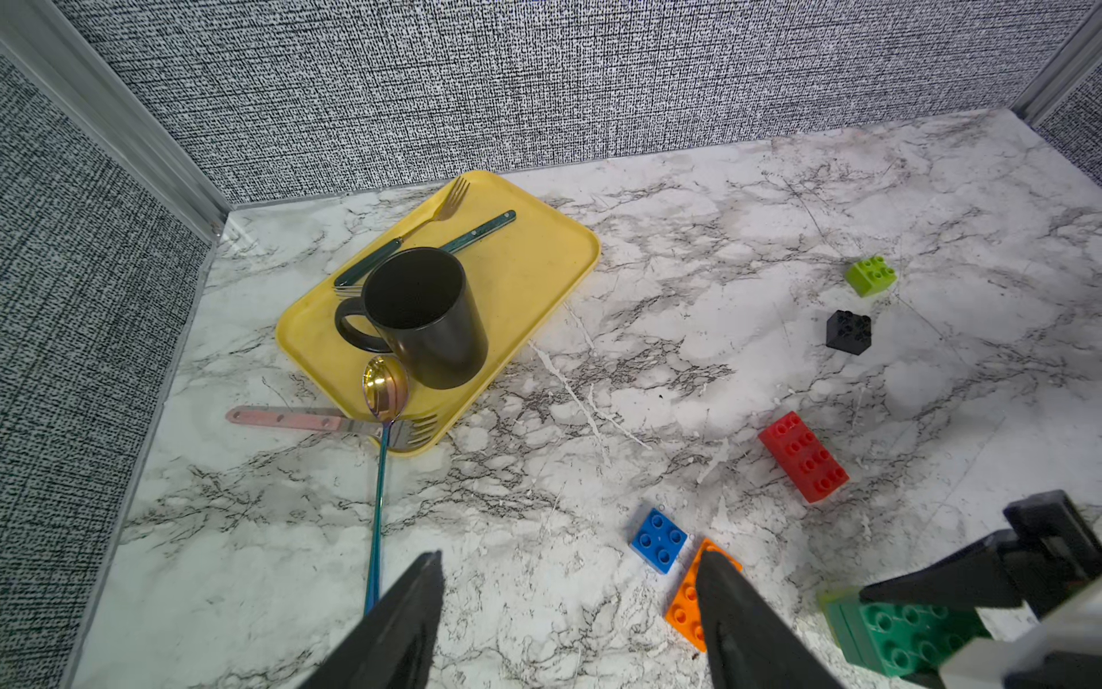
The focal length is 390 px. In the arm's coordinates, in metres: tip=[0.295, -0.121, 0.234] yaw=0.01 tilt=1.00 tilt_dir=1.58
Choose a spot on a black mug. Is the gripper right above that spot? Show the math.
Black mug: pixel (415, 300)
Where the gripper would land: (559, 585)
Offset right in the image ≈ -0.132 m
Offset up in the image ≈ 0.208 m
Image right, in the arm's axes = (cos(yaw), sin(yaw)) = (cos(0.01), sin(0.01)) = (1.000, 0.010)
Image up, in the arm's axes = (-sin(yaw), cos(yaw)) = (-0.010, 1.000)
Move = offset right × image right + offset up × image up = -0.132 × (1.000, 0.010) + 0.208 × (-0.010, 1.000) = (-0.134, 0.207) m
Target = tip + move = (0.295, -0.121) + (-0.134, 0.207) = (0.161, 0.086) m
Distance to move = √((-0.134)² + 0.207²) = 0.247 m
Lined up (within 0.02 m)? 0.247 ≥ 0.02, so no
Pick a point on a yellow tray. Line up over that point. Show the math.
Yellow tray: pixel (526, 266)
Where the gripper would land: (559, 585)
Offset right in the image ≈ -0.038 m
Offset up in the image ≈ 0.285 m
Image right, in the arm's axes = (cos(yaw), sin(yaw)) = (cos(0.01), sin(0.01)) = (1.000, 0.010)
Image up, in the arm's axes = (-sin(yaw), cos(yaw)) = (-0.010, 1.000)
Move = offset right × image right + offset up × image up = -0.038 × (1.000, 0.010) + 0.285 × (-0.010, 1.000) = (-0.041, 0.285) m
Target = tip + move = (0.295, -0.121) + (-0.041, 0.285) = (0.254, 0.164) m
Distance to move = √((-0.041)² + 0.285²) = 0.288 m
Already lined up (within 0.02 m)? 0.288 ≥ 0.02, so no
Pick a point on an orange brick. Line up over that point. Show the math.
Orange brick: pixel (683, 615)
Where the gripper would land: (559, 585)
Offset right in the image ≈ 0.088 m
Offset up in the image ≈ -0.018 m
Image right, in the arm's axes = (cos(yaw), sin(yaw)) = (cos(0.01), sin(0.01)) = (1.000, 0.010)
Image up, in the arm's axes = (-sin(yaw), cos(yaw)) = (-0.010, 1.000)
Move = offset right × image right + offset up × image up = 0.088 × (1.000, 0.010) + (-0.018) × (-0.010, 1.000) = (0.088, -0.017) m
Target = tip + move = (0.295, -0.121) + (0.088, -0.017) = (0.383, -0.138) m
Distance to move = √(0.088² + (-0.017)²) = 0.090 m
Already lined up (within 0.02 m)? 0.090 ≥ 0.02, so no
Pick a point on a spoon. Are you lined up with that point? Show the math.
Spoon: pixel (384, 374)
Where the gripper would land: (559, 585)
Offset right in the image ≈ -0.150 m
Offset up in the image ≈ 0.145 m
Image right, in the arm's axes = (cos(yaw), sin(yaw)) = (cos(0.01), sin(0.01)) = (1.000, 0.010)
Image up, in the arm's axes = (-sin(yaw), cos(yaw)) = (-0.010, 1.000)
Move = offset right × image right + offset up × image up = -0.150 × (1.000, 0.010) + 0.145 × (-0.010, 1.000) = (-0.151, 0.143) m
Target = tip + move = (0.295, -0.121) + (-0.151, 0.143) = (0.144, 0.022) m
Distance to move = √((-0.151)² + 0.143²) = 0.208 m
Lined up (within 0.02 m)? 0.208 ≥ 0.02, so no
